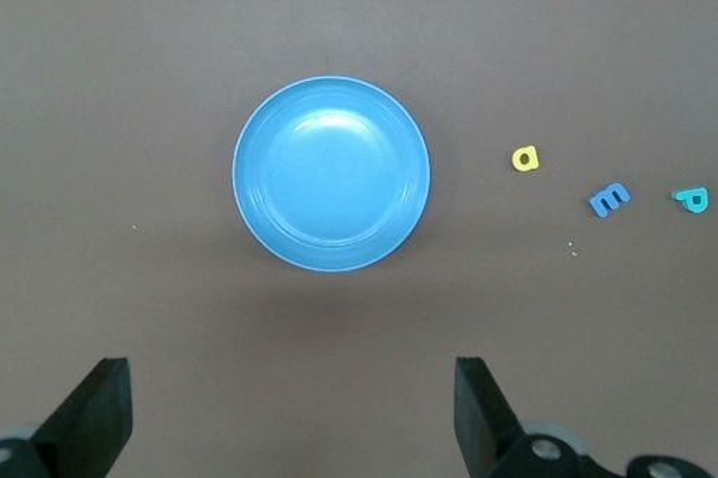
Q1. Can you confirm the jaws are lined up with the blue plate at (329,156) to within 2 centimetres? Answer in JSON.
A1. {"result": false}

